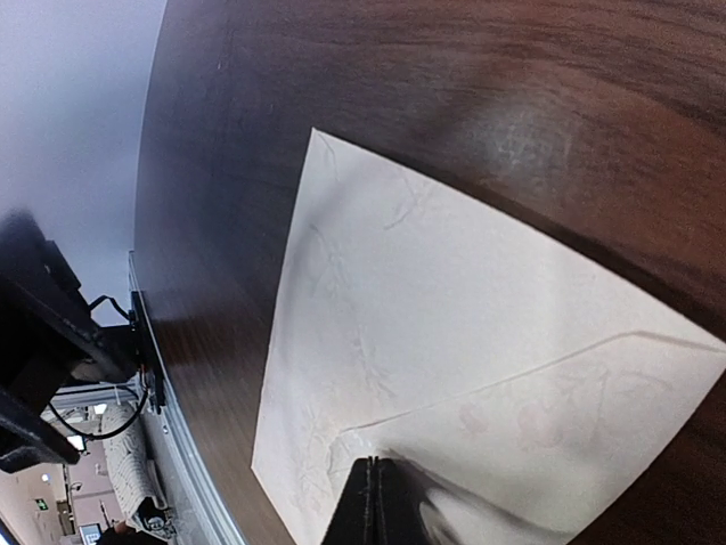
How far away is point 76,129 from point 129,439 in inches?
22.03

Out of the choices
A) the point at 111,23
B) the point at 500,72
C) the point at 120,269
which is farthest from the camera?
the point at 120,269

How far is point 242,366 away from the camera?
6.85 inches

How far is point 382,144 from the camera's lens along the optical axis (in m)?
0.092

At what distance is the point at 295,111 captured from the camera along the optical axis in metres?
0.123

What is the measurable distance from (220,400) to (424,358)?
6.65 inches

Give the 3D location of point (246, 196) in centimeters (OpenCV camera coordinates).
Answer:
(-4.9, -3.2, 15.7)

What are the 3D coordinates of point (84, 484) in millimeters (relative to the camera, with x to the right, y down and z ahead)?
(-2699, 2048, 2679)

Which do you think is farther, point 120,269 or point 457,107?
point 120,269

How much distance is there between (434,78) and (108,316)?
28.06 inches

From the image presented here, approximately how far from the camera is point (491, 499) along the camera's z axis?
69mm

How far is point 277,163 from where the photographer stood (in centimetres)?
13.5

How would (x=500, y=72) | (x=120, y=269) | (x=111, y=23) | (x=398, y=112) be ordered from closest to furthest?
(x=500, y=72), (x=398, y=112), (x=111, y=23), (x=120, y=269)

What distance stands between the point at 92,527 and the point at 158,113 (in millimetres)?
3664

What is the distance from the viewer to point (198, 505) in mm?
306

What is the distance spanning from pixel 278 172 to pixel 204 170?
9.9cm

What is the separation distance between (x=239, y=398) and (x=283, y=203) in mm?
106

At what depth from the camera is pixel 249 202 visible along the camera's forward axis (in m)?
0.156

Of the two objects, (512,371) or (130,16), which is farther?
(130,16)

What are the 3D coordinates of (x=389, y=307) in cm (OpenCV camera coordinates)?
(0.6, 0.8, 9.1)

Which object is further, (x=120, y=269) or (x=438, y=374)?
(x=120, y=269)

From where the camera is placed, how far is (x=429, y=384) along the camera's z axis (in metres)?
0.082

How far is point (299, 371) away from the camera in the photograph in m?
0.127
